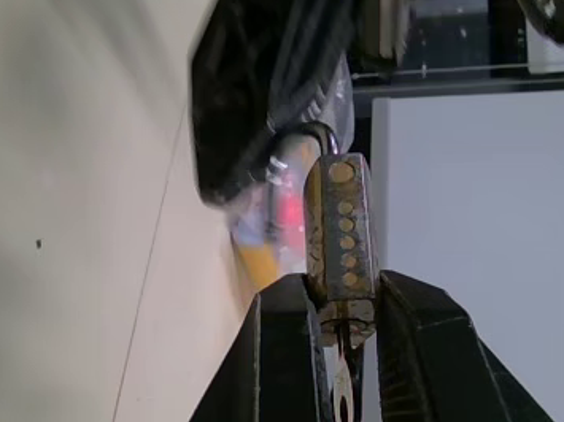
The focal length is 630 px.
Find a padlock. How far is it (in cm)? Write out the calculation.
Position in the image: (339, 234)
Opposite edges: (307, 258), (374, 254)
Apparent size = √((374 − 307)² + (258 − 254)²) = 67 px
Actual size ≈ 1.1 cm
Depth = focal length × actual size ÷ apparent size = 630 × 1.1 ÷ 67 = 10.3 cm
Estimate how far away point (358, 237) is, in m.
0.10
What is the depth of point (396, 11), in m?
0.14
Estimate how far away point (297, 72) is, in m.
0.12
